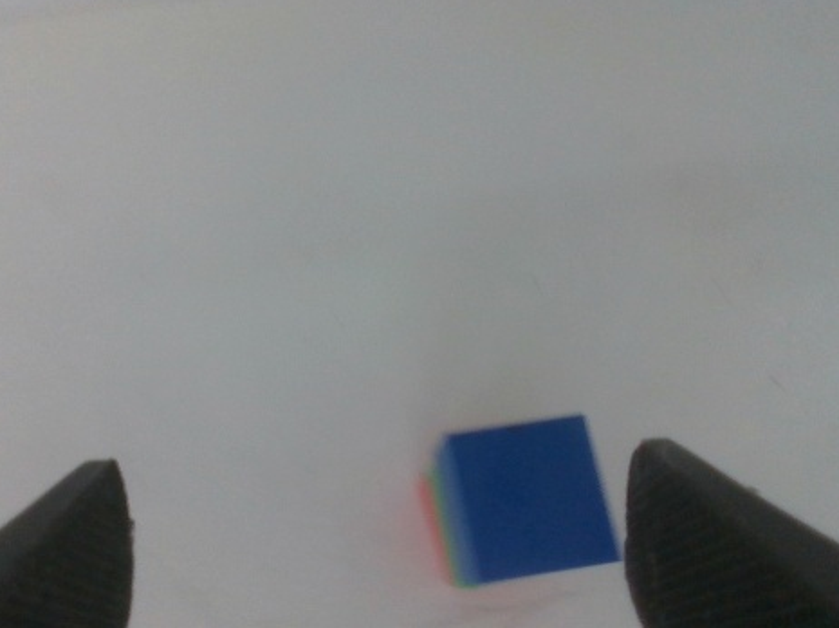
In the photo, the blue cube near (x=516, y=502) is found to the right of the gripper.
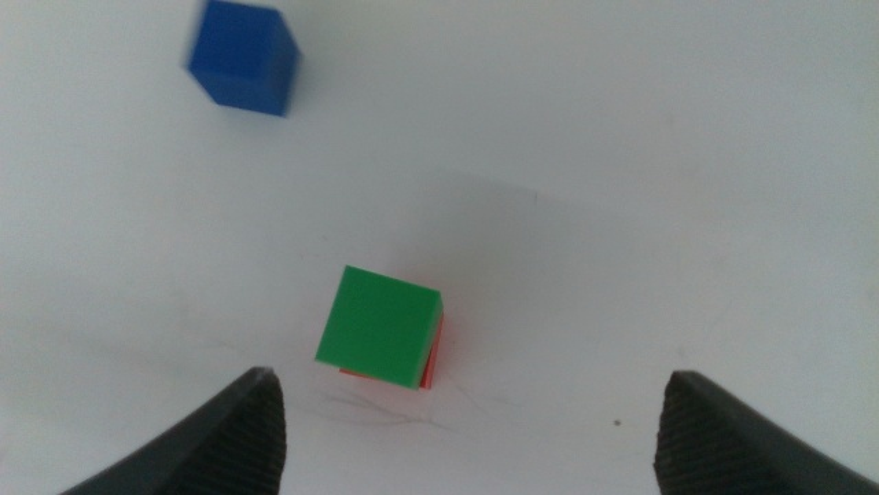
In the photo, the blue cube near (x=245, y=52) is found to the left of the gripper.
